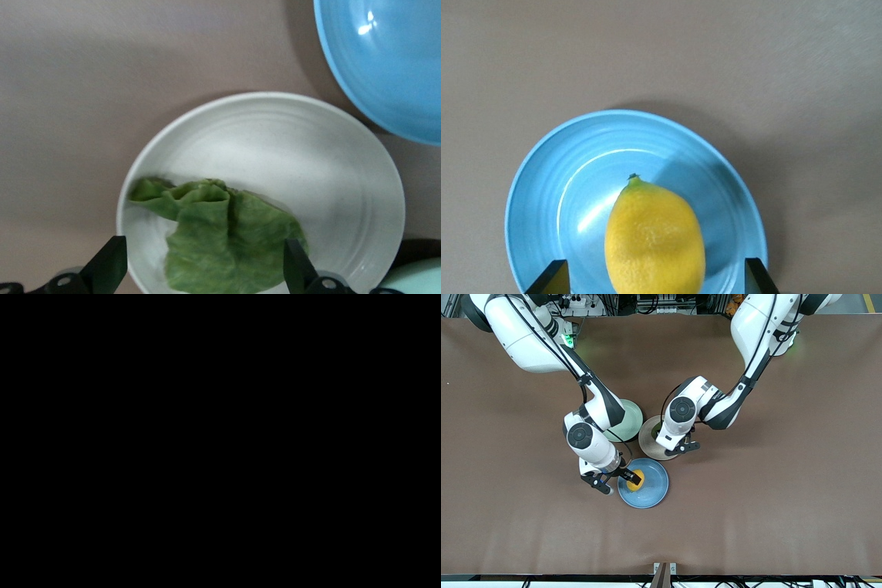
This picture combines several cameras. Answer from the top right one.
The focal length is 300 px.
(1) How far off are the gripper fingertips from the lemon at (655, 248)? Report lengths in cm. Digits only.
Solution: 0.8
